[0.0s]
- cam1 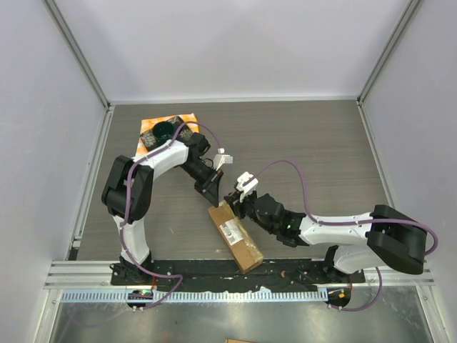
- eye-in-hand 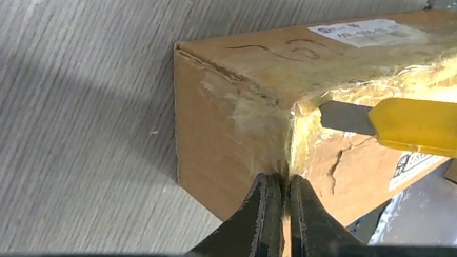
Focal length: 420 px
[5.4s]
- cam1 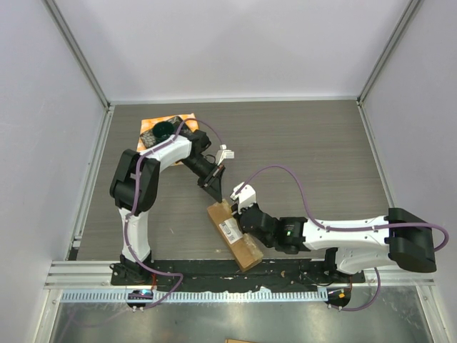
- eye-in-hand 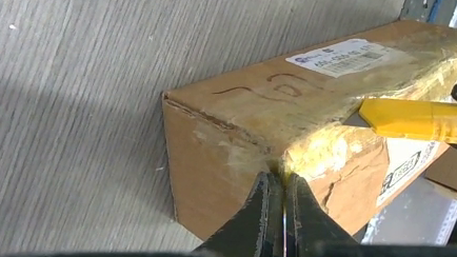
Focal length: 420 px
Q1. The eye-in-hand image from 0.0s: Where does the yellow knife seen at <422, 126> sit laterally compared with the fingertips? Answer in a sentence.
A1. I'd say 0.040 m right.

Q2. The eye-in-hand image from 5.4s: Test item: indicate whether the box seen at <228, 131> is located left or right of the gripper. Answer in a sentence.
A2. I'm going with left.

